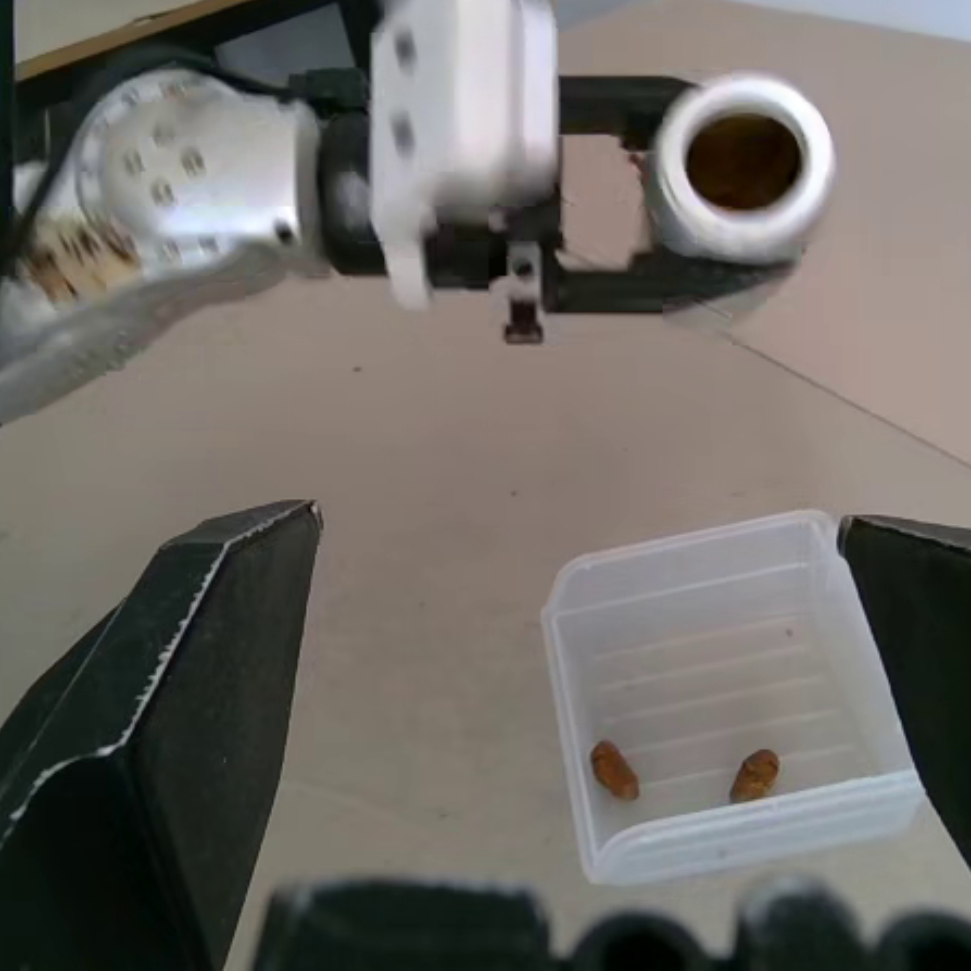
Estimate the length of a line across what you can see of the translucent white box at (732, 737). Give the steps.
True span ≈ 11.6 cm
Opposite edges: (690, 536), (759, 861)
Span in pixels = √((759 − 690)² + (861 − 536)²) = 332 px
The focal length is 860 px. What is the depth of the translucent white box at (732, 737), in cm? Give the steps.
Distance from the camera = focal length × true span / span in pixels = 860 × 11.6 / 332 = 30.0 cm
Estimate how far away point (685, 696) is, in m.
0.304
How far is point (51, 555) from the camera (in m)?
0.417
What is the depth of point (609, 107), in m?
0.206
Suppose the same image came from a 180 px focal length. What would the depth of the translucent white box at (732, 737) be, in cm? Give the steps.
Distance from the camera = focal length × true span / span in pixels = 180 × 11.6 / 332 = 6.3 cm
